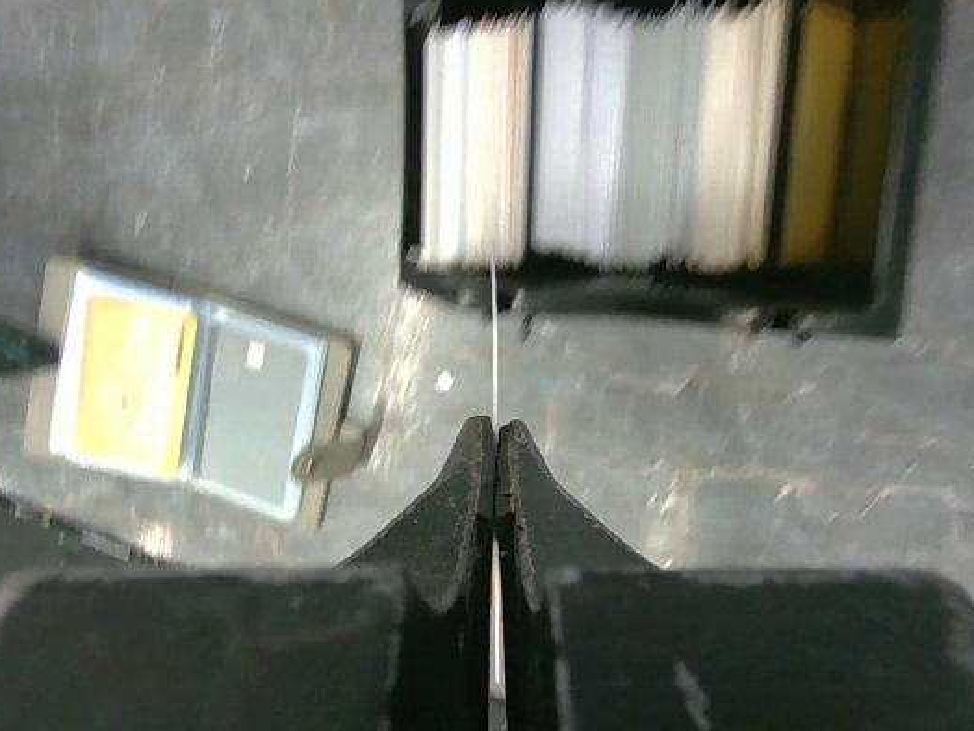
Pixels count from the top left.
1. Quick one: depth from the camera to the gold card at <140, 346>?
From where the picture was taken, the gold card at <140, 346> is about 36 centimeters away.
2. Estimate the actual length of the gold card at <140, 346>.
From one end to the other, the gold card at <140, 346> is roughly 9 centimeters.
